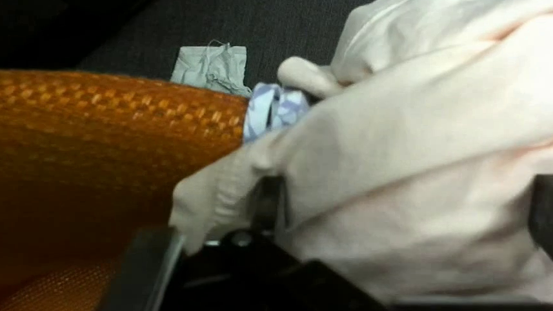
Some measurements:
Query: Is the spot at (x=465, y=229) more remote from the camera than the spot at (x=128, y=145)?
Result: no
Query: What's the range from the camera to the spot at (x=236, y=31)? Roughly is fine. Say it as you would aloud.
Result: ninety-five centimetres
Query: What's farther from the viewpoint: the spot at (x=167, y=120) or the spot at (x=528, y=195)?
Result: the spot at (x=167, y=120)
